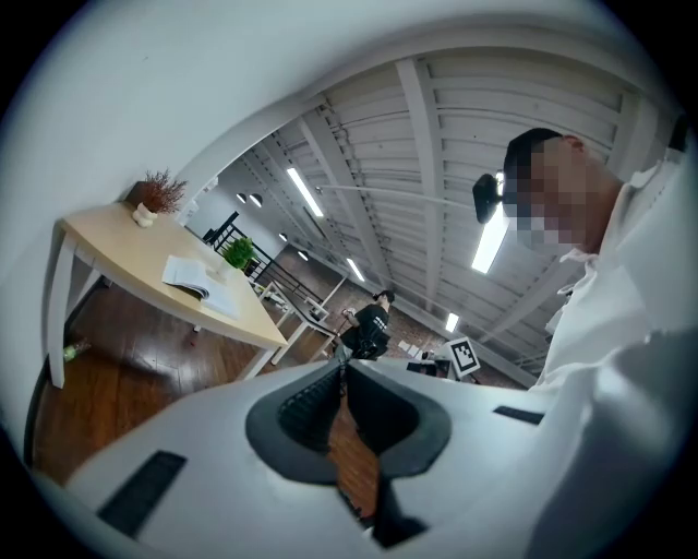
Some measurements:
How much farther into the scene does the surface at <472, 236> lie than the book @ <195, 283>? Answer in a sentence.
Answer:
My estimate is 1.53 metres.
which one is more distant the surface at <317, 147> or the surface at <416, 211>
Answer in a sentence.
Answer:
The surface at <416, 211> is the farther one.
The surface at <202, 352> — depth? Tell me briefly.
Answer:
Approximately 1.08 metres.
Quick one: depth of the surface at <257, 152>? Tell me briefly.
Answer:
Approximately 3.79 metres.
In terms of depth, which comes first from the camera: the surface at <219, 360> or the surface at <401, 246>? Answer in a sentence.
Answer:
I'd say the surface at <219, 360>.
